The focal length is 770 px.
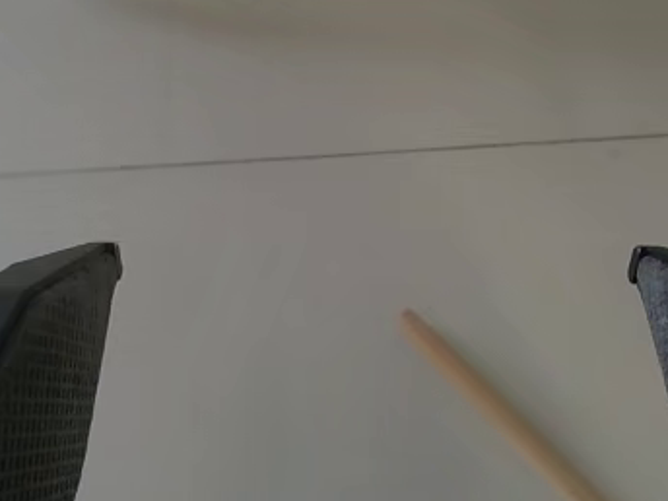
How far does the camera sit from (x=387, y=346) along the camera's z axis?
9.82 inches

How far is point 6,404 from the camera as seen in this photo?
0.07 m

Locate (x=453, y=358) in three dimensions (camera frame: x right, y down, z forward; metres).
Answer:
(0.037, 0.033, 0.243)

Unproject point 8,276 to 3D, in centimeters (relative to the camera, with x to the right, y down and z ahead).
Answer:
(-3.4, 0.3, 8.0)

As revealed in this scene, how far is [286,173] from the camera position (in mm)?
303

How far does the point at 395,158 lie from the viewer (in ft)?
1.01

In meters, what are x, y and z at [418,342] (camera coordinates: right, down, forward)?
(0.027, 0.029, 0.250)

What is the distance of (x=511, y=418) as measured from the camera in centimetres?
22.9

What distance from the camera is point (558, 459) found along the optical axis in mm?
221

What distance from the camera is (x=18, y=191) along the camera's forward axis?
0.974 ft

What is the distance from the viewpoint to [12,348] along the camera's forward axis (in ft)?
0.22

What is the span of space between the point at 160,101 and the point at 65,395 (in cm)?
26.9

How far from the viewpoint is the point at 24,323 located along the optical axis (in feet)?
0.23
